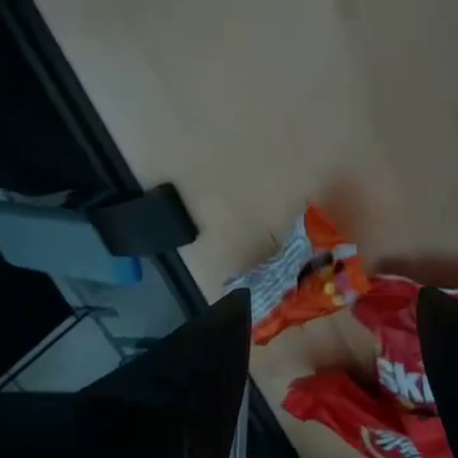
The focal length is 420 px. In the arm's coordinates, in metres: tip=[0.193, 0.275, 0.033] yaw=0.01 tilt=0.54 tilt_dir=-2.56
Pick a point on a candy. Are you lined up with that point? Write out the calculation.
Candy: at (304, 276)
Going straight down, the gripper lands at: (354, 258)
Offset right in the image ≈ -0.014 m
Offset up in the image ≈ -0.011 m
Image right, in the arm's axes = (cos(yaw), sin(yaw)) = (cos(0.01), sin(0.01)) = (1.000, 0.010)
Image up, in the arm's axes = (-sin(yaw), cos(yaw)) = (-0.010, 1.000)
Move = offset right * image right + offset up * image up = -0.014 * (1.000, 0.010) + (-0.011) * (-0.010, 1.000) = (-0.014, -0.011) m
Target = tip + move = (0.193, 0.275) + (-0.014, -0.011) = (0.179, 0.264) m
Distance to move = sqrt((-0.014)^2 + (-0.011)^2) = 0.018 m
Lined up (within 0.02 m)? 0.018 < 0.02, so yes
